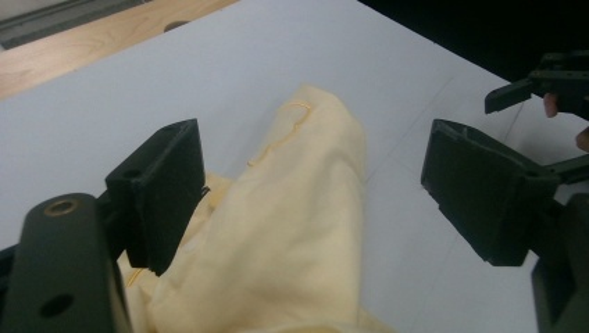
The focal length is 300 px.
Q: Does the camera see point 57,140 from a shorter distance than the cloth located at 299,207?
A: No
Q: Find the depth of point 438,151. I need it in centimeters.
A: 9.7 cm, roughly.
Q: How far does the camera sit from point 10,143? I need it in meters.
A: The depth is 0.251 m.
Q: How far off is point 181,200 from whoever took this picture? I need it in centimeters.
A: Close to 8.9 cm.
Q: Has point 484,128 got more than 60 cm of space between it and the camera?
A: No
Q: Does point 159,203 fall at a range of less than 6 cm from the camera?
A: No
